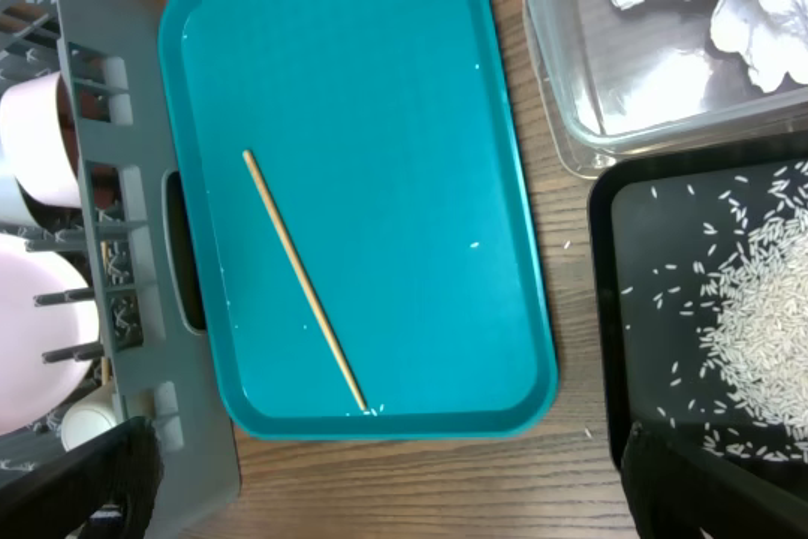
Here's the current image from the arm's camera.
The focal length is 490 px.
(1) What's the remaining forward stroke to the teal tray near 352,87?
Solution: Approx. 32.1 centimetres.
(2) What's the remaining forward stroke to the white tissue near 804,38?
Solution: Approx. 19.7 centimetres.
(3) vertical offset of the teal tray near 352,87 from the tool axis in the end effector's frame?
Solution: 4.2 centimetres up.
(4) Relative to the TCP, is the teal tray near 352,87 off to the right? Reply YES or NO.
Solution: NO.
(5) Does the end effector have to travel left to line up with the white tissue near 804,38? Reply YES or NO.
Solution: NO.
